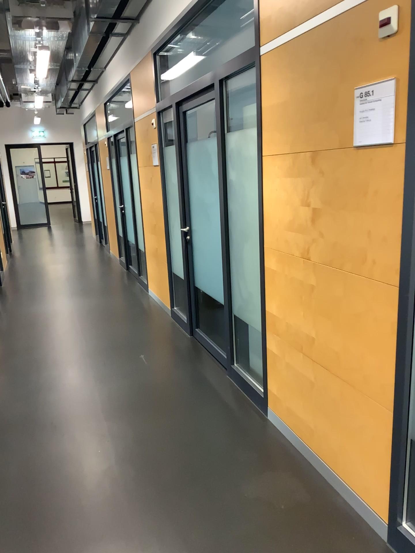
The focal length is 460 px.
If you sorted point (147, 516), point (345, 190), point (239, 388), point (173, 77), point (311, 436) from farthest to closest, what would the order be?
1. point (173, 77)
2. point (239, 388)
3. point (311, 436)
4. point (147, 516)
5. point (345, 190)

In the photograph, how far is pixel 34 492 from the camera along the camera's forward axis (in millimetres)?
2234

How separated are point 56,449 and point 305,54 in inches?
94.2

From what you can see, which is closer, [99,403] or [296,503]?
[296,503]

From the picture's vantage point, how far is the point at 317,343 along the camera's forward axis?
7.19 ft

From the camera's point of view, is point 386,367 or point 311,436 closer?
point 386,367

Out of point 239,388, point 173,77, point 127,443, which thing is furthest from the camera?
point 173,77

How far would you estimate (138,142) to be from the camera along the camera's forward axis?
4.93 metres

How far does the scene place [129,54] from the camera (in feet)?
15.8

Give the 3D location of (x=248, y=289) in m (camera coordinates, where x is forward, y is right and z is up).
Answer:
(3.03, 0.28, -0.13)

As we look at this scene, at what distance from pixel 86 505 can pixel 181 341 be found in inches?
79.8

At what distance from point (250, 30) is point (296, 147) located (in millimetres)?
782

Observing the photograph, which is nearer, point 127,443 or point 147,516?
point 147,516

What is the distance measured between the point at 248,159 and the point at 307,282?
1.06 m

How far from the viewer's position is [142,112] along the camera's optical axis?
4719mm

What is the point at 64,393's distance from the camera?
3.21 meters

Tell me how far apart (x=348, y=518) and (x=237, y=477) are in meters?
0.54

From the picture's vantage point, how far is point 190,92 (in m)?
3.49

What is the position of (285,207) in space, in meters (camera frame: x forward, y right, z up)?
(2.33, 0.40, 0.32)

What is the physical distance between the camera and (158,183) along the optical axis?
4.71m

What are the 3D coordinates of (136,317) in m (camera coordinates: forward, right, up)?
(4.72, -0.72, -0.48)

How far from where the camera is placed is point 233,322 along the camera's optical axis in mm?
3918

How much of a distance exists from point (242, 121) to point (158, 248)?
2.29 metres
